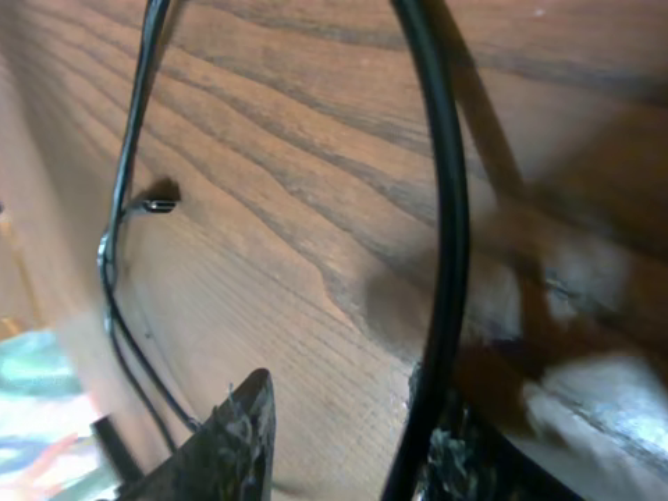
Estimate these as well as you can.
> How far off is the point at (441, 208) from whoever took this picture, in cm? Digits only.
7.2
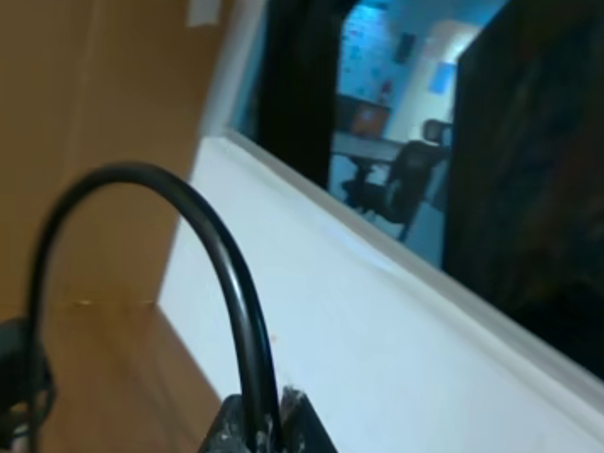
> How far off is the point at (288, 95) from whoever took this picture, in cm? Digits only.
112.0
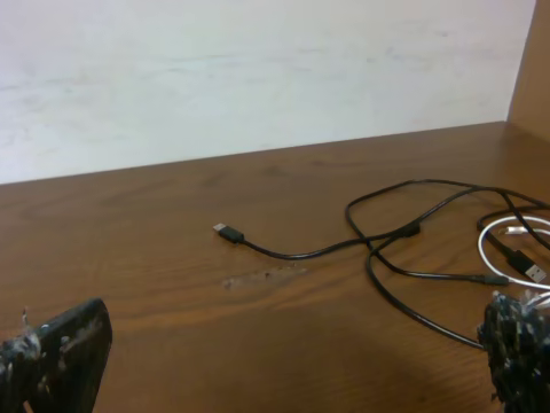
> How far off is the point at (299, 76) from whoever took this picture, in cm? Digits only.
57.4
